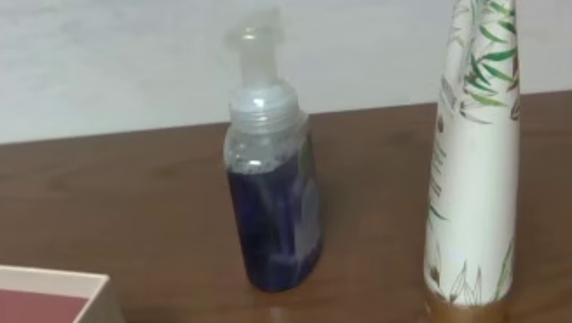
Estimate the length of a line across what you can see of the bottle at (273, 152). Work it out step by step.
True size: about 5.3 cm
Edges: (226, 159), (310, 147)
Size in pixels = sqrt((310 - 226)^2 + (159 - 147)^2) = 85 px
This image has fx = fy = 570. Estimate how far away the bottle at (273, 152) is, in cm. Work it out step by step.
Distance from the camera = focal length * true size / size in pixels = 570 * 5.3 / 85 = 35.5 cm
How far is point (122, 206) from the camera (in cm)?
48.7
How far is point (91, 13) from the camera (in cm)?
54.1
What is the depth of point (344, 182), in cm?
48.4
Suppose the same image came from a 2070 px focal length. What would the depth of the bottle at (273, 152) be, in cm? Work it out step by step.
Distance from the camera = focal length * true size / size in pixels = 2070 * 5.3 / 85 = 129.1 cm
